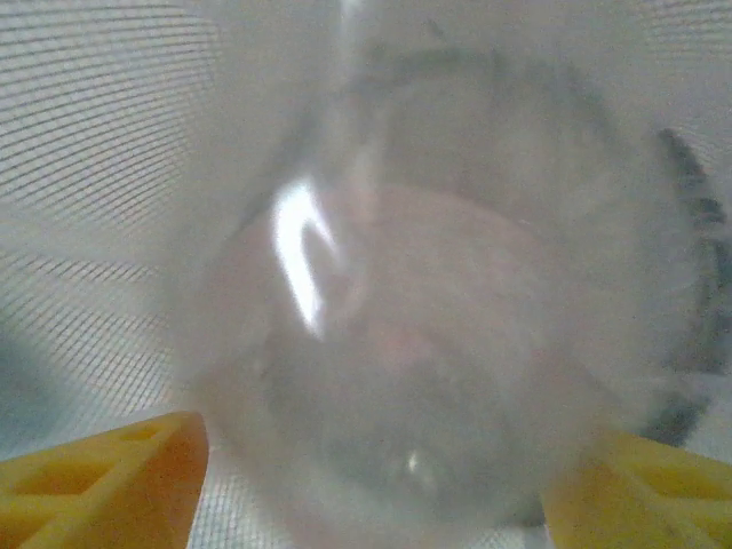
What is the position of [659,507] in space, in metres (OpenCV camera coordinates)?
(0.039, 0.031, 0.059)

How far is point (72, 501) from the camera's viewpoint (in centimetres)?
6.0

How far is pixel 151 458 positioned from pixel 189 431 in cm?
1.4

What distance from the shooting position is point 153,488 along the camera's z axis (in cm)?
7.3

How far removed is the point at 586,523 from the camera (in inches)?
2.87

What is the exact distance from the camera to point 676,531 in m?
0.05

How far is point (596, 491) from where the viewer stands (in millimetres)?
70

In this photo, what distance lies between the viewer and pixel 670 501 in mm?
61

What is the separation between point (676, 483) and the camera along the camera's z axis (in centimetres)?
7.1

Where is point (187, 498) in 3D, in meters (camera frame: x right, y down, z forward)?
(-0.034, 0.043, 0.086)

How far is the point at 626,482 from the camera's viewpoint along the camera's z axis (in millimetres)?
64

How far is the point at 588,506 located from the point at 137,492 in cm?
7.1
